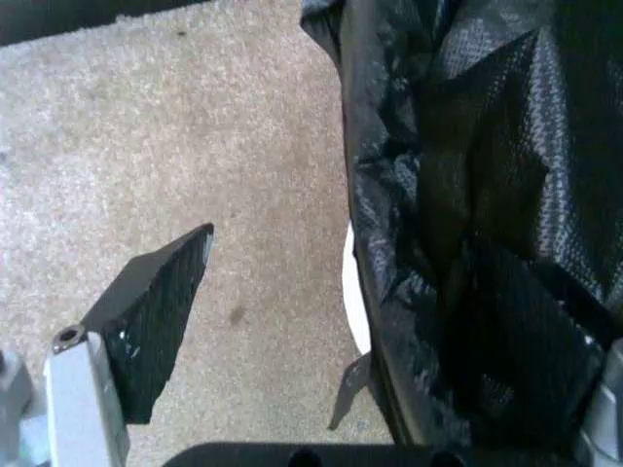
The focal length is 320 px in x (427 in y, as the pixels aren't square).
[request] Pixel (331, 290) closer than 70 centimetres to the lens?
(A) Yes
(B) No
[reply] A
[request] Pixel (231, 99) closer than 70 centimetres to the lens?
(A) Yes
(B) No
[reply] A
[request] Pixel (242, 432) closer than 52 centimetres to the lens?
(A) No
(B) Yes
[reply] B
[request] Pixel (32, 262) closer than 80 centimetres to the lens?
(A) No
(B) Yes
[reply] B
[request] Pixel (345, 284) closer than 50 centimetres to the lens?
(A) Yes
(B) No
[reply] A
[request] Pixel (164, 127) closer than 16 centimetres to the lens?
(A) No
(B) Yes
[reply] A
